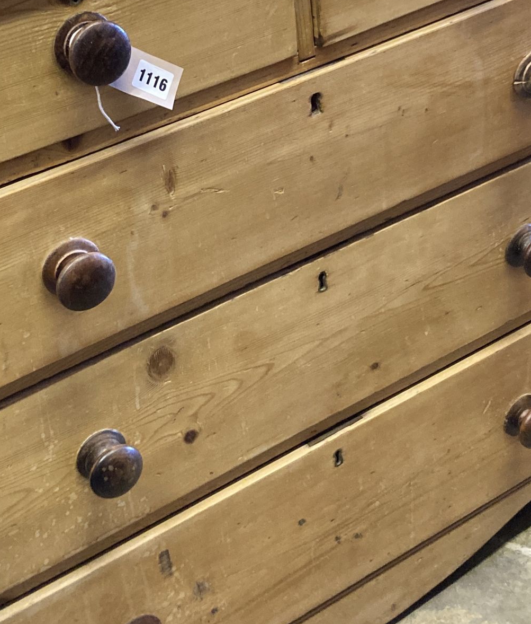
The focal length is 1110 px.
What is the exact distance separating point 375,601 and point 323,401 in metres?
0.33

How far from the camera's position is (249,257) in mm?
1039

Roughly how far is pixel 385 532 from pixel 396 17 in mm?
608

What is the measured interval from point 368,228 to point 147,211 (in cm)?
28

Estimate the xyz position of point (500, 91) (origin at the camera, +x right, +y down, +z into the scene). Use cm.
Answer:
(24, -23, 115)

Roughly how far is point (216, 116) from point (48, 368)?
26 centimetres

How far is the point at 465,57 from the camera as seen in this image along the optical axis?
1104 mm

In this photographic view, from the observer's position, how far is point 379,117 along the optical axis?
107cm

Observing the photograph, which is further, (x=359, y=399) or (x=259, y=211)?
(x=359, y=399)

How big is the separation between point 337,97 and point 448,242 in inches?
9.9

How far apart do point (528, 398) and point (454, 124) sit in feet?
1.33

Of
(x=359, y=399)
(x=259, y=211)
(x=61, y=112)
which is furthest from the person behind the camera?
(x=359, y=399)

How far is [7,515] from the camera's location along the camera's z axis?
99 centimetres

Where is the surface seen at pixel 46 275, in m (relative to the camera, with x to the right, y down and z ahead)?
(-0.18, -0.03, 0.91)

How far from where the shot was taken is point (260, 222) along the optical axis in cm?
103

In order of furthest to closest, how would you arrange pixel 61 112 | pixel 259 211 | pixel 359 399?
pixel 359 399 > pixel 259 211 > pixel 61 112

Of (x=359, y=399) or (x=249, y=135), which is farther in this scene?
(x=359, y=399)

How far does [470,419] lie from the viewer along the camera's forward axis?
4.43ft

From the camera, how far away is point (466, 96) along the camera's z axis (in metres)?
1.13

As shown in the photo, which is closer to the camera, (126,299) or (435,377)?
(126,299)

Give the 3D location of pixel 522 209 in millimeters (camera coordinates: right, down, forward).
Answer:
(282, -113, 1253)

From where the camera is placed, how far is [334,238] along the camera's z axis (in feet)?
3.64

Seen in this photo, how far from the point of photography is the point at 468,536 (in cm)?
144
